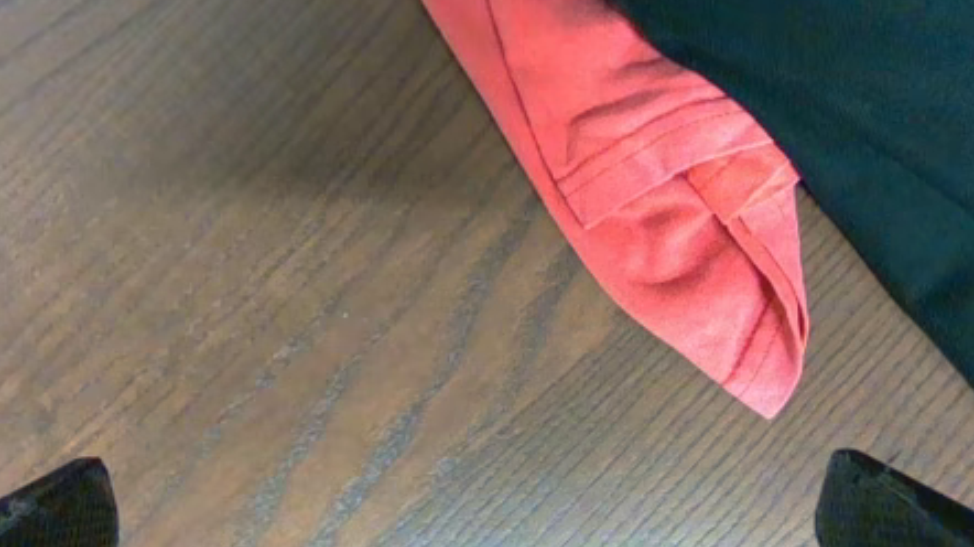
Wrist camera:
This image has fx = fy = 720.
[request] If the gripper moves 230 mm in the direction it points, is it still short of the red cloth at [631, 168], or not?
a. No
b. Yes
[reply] a
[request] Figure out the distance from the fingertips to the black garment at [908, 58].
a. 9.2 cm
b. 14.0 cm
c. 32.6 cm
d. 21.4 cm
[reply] d
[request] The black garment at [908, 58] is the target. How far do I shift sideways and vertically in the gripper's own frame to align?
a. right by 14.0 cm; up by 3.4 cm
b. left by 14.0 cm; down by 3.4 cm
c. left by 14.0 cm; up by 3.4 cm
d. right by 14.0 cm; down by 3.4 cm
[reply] a
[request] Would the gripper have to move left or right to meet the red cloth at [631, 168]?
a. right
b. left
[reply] a
